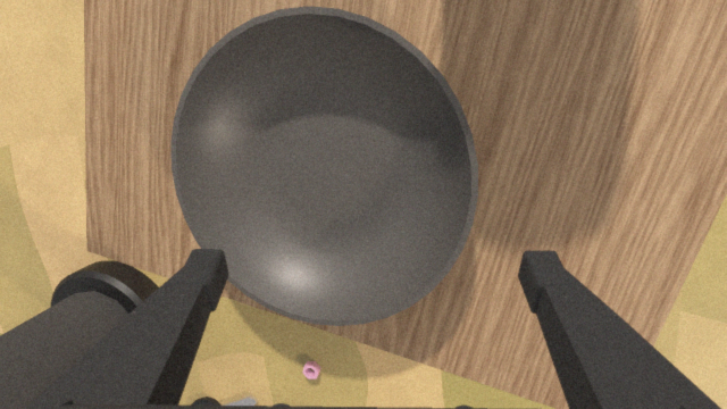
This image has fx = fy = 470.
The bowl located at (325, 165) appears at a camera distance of 25.7 centimeters.
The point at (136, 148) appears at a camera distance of 29.2 centimeters.
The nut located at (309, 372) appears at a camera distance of 30.4 centimeters.
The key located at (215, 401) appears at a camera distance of 33.4 centimeters.
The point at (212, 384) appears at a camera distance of 33.2 centimeters.
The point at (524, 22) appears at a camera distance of 21.6 centimeters.
